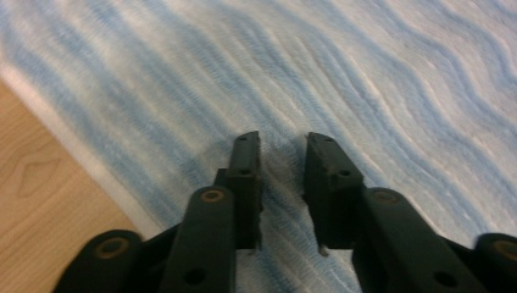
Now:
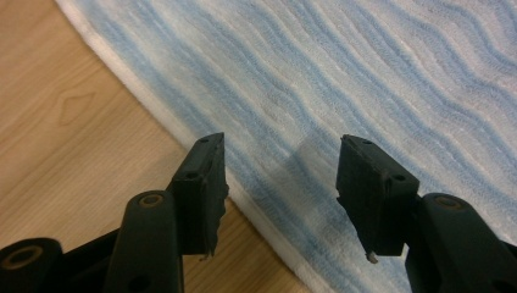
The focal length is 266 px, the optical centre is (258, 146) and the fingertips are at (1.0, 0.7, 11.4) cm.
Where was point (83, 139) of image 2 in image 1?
[45, 213]
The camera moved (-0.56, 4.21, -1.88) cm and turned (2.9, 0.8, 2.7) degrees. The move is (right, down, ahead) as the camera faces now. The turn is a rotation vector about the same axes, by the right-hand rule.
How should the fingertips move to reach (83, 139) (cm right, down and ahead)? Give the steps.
In image 1: (45, 213)
Lens distortion: small
Corrected for the turn = (45, 213) rotated by (-2.9, -0.8, -2.7) degrees = (39, 239)
Disparity in y = 239 - 139 = 100 px
Pixels from centre = 239 - 146 = 93 px
Depth = (focal length * move down - pixels from centre * move ahead) / disparity = (266 * 4.21 - 93 * (-1.88)) / 100 = (1119.86 - (-174.84)) / 100 = 1294.7 / 100 = 12.9 cm
Right of the camera ≈ -8.6 cm
Down from the camera ≈ -0.3 cm
From the fingertips = (right, down, depth) - fingertips = (-8.6, -0.3, 12.9) - (1.0, 0.7, 11.4) = (-9.6, -1.0, 1.5) cm
Between the fingers? no
